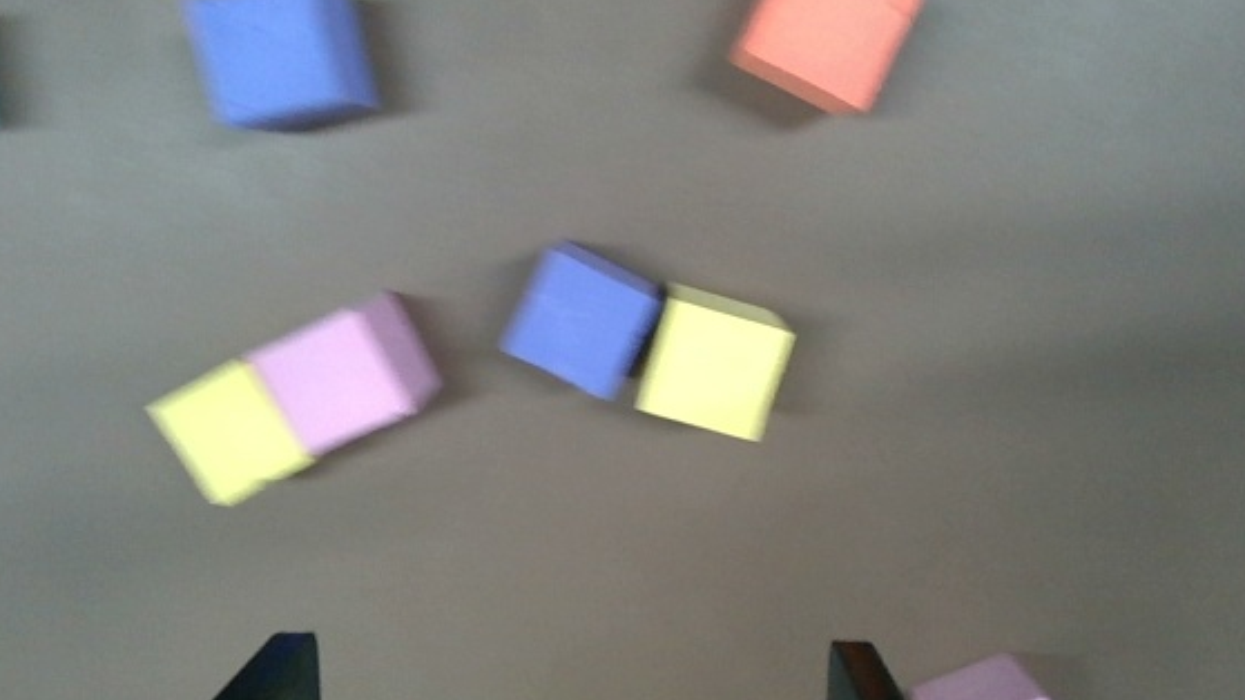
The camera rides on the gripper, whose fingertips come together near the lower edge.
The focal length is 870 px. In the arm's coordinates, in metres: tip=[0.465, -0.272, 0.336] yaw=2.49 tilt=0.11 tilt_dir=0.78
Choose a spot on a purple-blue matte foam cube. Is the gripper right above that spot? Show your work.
Purple-blue matte foam cube: at (585, 319)
Where the gripper would land: (617, 373)
Error right in the image: about -0.015 m
Error up in the image: about 0.028 m
Image right, in the arm's axes = (cos(yaw), sin(yaw)) = (cos(2.49), sin(2.49)) = (-0.795, 0.606)
Image up, in the arm's axes = (-sin(yaw), cos(yaw)) = (-0.606, -0.795)
Move = error right * image right + error up * image up = -0.015 * (-0.795, 0.606) + 0.028 * (-0.606, -0.795) = (-0.005, -0.031) m
New position = tip + move = (0.465, -0.272) + (-0.005, -0.031) = (0.460, -0.303) m
Length of the move = sqrt((-0.005)^2 + (-0.031)^2) = 0.031 m
Lined up (within 0.02 m)? 0.031 >= 0.02, so no
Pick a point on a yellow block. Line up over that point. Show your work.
Yellow block: at (719, 357)
Where the gripper would land: (617, 373)
Error right in the image: about 0.052 m
Error up in the image: about 0.008 m
Image right, in the arm's axes = (cos(yaw), sin(yaw)) = (cos(2.49), sin(2.49)) = (-0.795, 0.606)
Image up, in the arm's axes = (-sin(yaw), cos(yaw)) = (-0.606, -0.795)
Move = error right * image right + error up * image up = 0.052 * (-0.795, 0.606) + 0.008 * (-0.606, -0.795) = (-0.046, 0.025) m
New position = tip + move = (0.465, -0.272) + (-0.046, 0.025) = (0.419, -0.247) m
Length of the move = sqrt((-0.046)^2 + 0.025^2) = 0.052 m
Lined up already (within 0.02 m)? 0.052 >= 0.02, so no
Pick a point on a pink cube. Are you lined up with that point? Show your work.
Pink cube: at (346, 375)
Where the gripper would land: (617, 373)
Error right in the image: about -0.138 m
Error up in the image: about 0.001 m
Image right, in the arm's axes = (cos(yaw), sin(yaw)) = (cos(2.49), sin(2.49)) = (-0.795, 0.606)
Image up, in the arm's axes = (-sin(yaw), cos(yaw)) = (-0.606, -0.795)
Move = error right * image right + error up * image up = -0.138 * (-0.795, 0.606) + 0.001 * (-0.606, -0.795) = (0.109, -0.084) m
New position = tip + move = (0.465, -0.272) + (0.109, -0.084) = (0.574, -0.356) m
Length of the move = sqrt(0.109^2 + (-0.084)^2) = 0.138 m
Lined up (within 0.02 m)? 0.138 >= 0.02, so no
